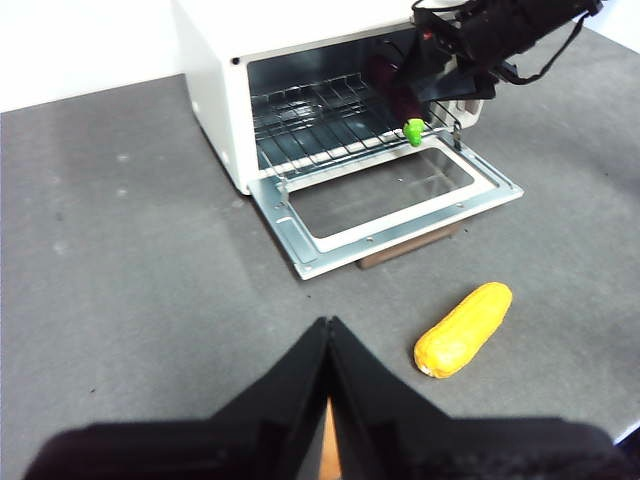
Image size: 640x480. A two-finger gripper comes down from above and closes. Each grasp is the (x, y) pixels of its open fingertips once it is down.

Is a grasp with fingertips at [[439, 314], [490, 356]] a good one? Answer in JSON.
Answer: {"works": true}

